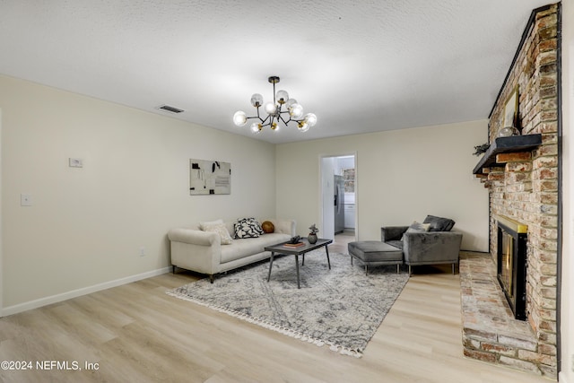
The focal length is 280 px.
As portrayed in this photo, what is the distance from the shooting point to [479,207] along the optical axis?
4.65 m

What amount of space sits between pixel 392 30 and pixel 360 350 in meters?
2.38

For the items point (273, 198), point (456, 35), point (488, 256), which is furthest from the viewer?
point (273, 198)

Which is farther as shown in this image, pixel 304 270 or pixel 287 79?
pixel 304 270

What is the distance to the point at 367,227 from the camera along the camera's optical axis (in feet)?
18.6

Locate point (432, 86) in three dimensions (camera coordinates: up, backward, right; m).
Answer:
(1.18, -3.19, 1.63)

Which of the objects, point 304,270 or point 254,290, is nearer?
point 254,290

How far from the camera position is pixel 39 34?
6.93 feet

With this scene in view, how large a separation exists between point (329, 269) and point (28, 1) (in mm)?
4123

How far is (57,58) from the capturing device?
2504 mm

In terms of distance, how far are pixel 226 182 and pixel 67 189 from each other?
2.52 metres

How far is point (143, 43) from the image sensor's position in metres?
2.25

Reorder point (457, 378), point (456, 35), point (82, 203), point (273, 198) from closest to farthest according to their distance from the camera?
point (457, 378) < point (456, 35) < point (82, 203) < point (273, 198)

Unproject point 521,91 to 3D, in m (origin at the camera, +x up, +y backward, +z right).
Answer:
(0.81, -2.33, 1.92)

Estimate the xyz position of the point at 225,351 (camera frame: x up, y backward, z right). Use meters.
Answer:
(-1.22, -2.17, -0.47)

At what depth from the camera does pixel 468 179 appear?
4742 mm

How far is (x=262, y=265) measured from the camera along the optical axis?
15.1 feet

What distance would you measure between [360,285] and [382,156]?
2.85m

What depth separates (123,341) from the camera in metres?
2.32

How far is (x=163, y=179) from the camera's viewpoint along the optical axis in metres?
4.30

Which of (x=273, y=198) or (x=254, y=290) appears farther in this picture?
(x=273, y=198)

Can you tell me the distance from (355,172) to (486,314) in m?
3.78

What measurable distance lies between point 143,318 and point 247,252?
1801 mm
